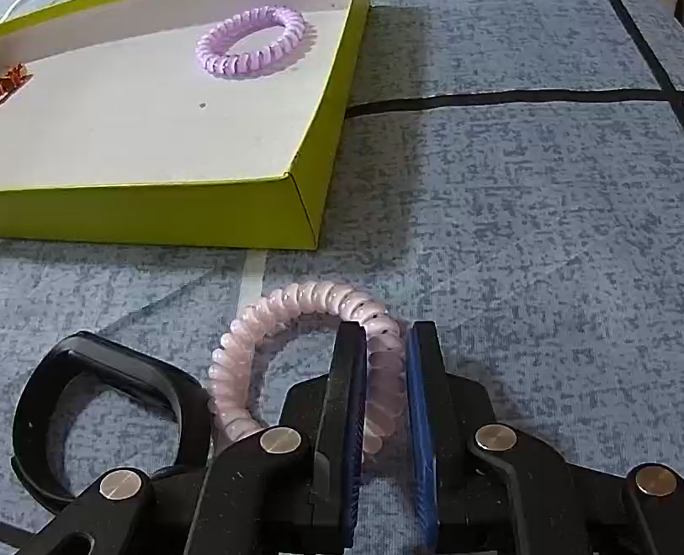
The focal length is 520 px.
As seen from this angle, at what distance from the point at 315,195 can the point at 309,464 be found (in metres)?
0.090

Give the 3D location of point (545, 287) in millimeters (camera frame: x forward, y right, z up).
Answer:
(136, 56, -4)

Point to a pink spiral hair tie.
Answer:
(301, 335)

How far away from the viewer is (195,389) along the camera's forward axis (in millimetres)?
127

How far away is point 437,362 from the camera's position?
0.099 metres

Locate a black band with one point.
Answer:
(91, 419)

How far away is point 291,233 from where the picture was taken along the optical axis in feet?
0.492

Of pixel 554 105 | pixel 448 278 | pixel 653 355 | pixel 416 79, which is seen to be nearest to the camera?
pixel 653 355

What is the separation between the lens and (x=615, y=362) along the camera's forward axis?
4.73 inches

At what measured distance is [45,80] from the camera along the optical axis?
0.254m

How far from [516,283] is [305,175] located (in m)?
0.065

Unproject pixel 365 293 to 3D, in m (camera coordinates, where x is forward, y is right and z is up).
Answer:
(0.146, 0.007, -0.005)

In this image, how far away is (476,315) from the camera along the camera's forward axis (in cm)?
13.5

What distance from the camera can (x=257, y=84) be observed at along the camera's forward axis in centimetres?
20.5

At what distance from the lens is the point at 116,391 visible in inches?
5.64

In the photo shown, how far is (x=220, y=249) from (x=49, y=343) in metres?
0.070

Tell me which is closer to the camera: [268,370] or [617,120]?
[268,370]

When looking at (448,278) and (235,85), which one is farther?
(235,85)

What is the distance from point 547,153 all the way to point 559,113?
0.021 m
